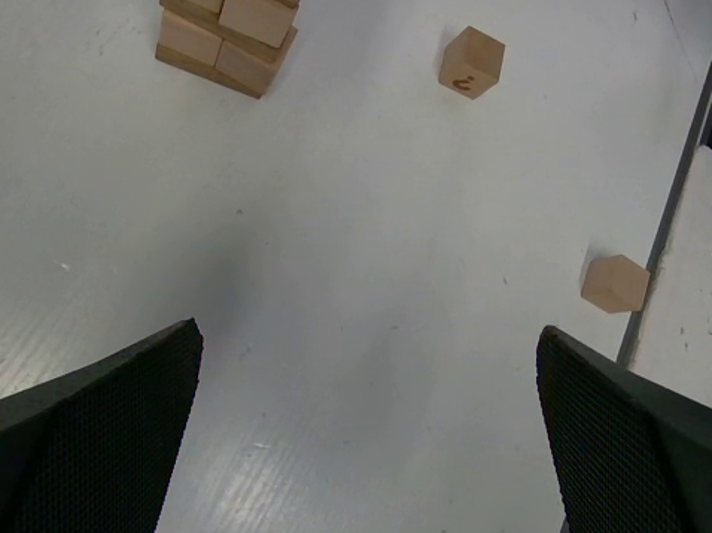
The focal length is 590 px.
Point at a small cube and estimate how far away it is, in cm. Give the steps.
Location: (252, 14)
Endpoints: (225, 0), (289, 27)
Apparent size = √((289 - 225)² + (27 - 0)²) = 69 px
Real size ≈ 3.0 cm
Depth = focal length · real size / apparent size = 590 · 3.0 / 69 = 25.7 cm
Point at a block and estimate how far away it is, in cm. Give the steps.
Location: (471, 69)
Endpoints: (458, 91), (487, 36)
Apparent size = √((487 - 458)² + (91 - 36)²) = 62 px
Real size ≈ 3.9 cm
Depth = focal length · real size / apparent size = 590 · 3.9 / 62 = 37.1 cm
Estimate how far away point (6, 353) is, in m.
0.268
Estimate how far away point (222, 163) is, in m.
0.323
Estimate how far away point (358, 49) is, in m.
0.370
